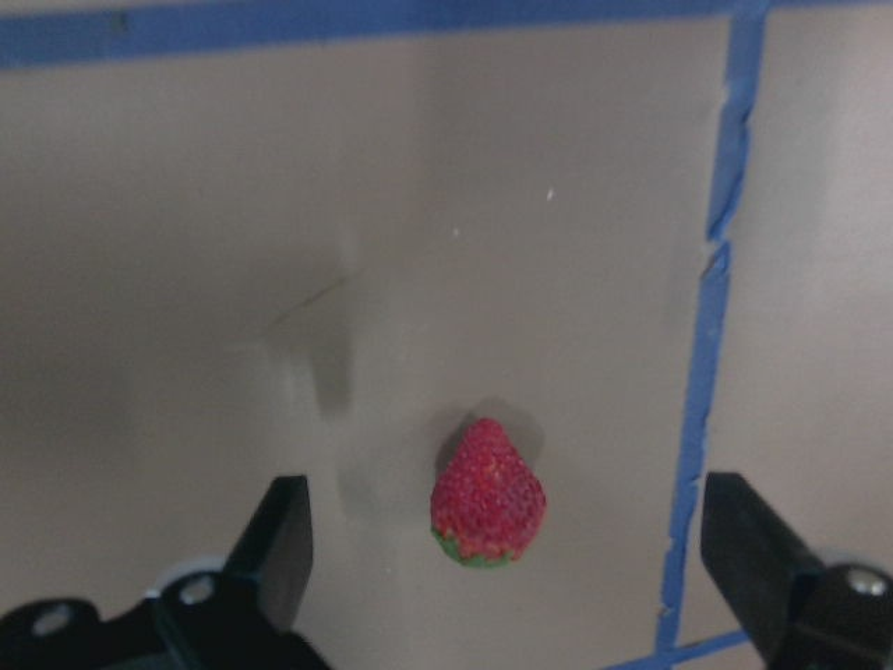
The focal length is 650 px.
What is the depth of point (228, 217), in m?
0.144
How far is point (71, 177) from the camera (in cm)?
13.2
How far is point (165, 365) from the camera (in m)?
0.154
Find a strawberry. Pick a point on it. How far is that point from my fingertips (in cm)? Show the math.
Where the fingertips would meet: at (504, 491), depth ≈ 15.9 cm
Strawberry: at (489, 499), depth ≈ 16.7 cm
Forward = object depth - fingertip depth = 16.7 - 15.9 = 0.8 cm
Right of the fingertips ≈ -0.3 cm
Down from the fingertips ≈ 0.4 cm
Straight-line distance = sqrt(forward^2 + right^2 + down^2) = sqrt(0.8^2 + (-0.3)^2 + 0.4^2) = 0.9 cm
